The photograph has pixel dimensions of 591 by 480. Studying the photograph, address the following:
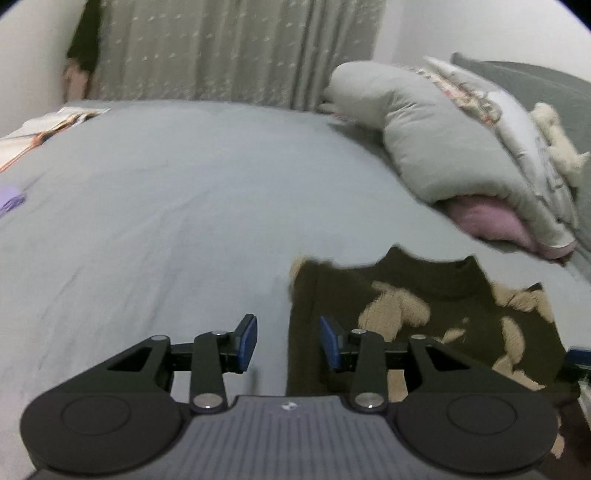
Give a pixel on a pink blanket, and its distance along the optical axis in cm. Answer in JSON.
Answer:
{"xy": [491, 221], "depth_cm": 44.0}

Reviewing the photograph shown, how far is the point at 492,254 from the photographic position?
43.0 centimetres

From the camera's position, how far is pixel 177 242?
28.7 centimetres

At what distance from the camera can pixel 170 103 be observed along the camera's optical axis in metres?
1.014

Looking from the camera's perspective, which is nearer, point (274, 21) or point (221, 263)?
point (221, 263)

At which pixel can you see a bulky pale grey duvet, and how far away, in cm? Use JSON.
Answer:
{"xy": [436, 137], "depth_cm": 50.1}

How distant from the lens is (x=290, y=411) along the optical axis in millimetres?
56

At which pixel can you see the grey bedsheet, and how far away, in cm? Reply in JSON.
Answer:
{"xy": [154, 206], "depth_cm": 33.6}

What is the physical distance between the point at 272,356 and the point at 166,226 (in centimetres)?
20.4

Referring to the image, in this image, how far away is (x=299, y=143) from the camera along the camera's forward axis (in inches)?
27.61

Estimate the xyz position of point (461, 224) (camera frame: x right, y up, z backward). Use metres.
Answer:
(0.353, 0.063, -0.490)

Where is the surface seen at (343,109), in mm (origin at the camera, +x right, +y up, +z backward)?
(197, 546, -917)

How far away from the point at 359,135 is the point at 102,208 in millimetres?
971

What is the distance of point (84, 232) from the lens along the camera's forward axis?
26.7cm

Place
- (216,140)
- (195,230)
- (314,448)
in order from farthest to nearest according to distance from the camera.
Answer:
1. (216,140)
2. (195,230)
3. (314,448)

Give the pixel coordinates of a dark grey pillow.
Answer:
(536, 85)

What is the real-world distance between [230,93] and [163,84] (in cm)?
59.6

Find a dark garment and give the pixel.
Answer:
(86, 33)

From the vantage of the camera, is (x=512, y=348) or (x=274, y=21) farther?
(x=274, y=21)

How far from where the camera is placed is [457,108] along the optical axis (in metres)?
0.502

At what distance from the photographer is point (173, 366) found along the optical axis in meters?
0.088

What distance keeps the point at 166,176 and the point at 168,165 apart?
0.048 meters

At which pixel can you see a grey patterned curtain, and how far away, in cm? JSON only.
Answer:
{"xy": [236, 48], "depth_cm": 169.3}
